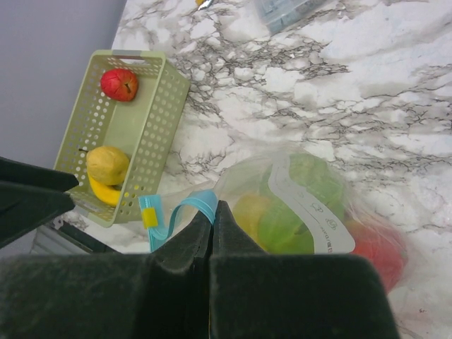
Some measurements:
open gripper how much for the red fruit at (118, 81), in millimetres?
71 mm or so.
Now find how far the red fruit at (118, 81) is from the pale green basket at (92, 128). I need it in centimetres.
Roughly 11.8 cm in a straight line.
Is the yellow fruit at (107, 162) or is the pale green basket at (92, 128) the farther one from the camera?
The pale green basket is deeper.
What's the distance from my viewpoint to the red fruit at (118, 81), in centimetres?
52.8 cm.
